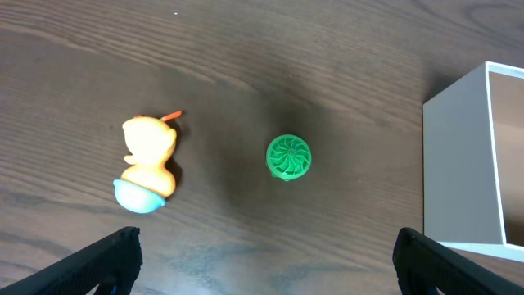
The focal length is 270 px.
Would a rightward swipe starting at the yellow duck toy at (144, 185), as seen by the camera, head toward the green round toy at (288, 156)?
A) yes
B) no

A

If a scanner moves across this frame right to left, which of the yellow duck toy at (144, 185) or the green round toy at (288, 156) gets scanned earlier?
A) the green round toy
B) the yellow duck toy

A

